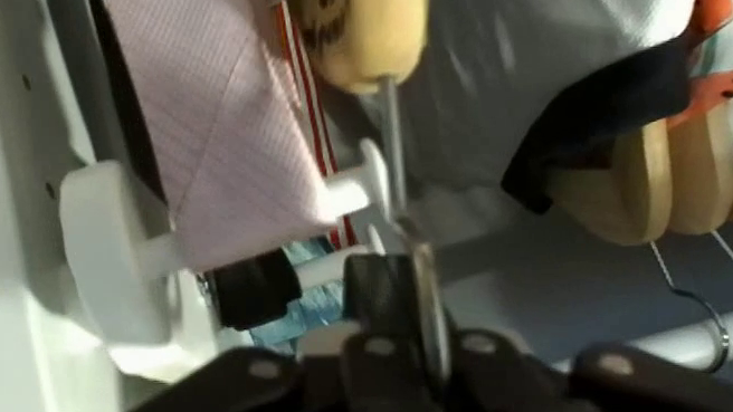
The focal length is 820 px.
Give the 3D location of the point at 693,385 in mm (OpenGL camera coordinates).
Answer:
(45, -25, -123)

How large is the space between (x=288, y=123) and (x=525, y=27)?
1.030 ft

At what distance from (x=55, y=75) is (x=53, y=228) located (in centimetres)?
6.4

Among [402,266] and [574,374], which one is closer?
[574,374]

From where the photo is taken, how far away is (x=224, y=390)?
11.2cm

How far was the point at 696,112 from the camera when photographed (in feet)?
1.41

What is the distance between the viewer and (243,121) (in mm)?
177

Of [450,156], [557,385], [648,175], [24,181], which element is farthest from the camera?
[450,156]

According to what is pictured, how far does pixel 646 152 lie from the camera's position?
437 millimetres

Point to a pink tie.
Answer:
[228,140]

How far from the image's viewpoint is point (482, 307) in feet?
2.41

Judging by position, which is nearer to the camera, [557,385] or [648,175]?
[557,385]

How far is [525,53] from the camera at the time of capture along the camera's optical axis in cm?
47.2

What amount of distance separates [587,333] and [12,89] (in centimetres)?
61.6

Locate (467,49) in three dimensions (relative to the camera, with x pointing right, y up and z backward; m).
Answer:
(0.061, 0.098, -0.535)

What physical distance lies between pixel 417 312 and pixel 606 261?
627 millimetres

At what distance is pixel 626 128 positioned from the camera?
17.09 inches

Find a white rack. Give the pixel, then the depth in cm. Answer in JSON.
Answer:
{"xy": [111, 250], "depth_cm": 17.2}

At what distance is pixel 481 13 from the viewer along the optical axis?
19.96 inches
